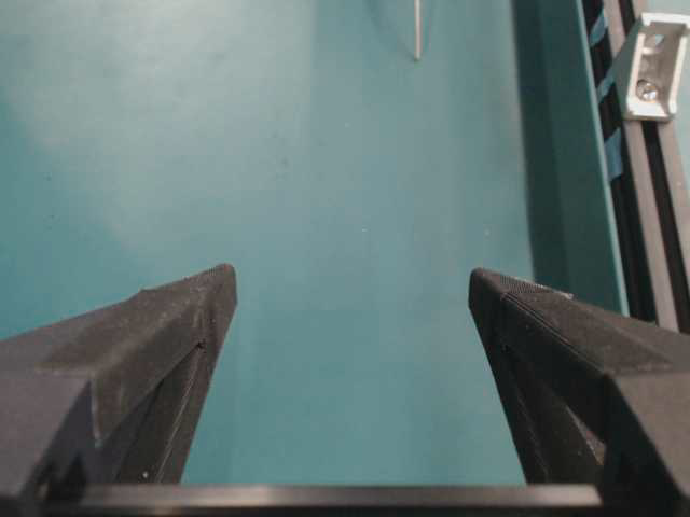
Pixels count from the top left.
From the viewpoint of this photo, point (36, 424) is 89 mm away.
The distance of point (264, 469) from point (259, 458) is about 4 mm.
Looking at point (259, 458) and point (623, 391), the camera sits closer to point (623, 391).
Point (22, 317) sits 254 mm from the camera.
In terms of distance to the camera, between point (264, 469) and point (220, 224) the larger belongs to point (220, 224).
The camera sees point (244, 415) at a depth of 241 mm.
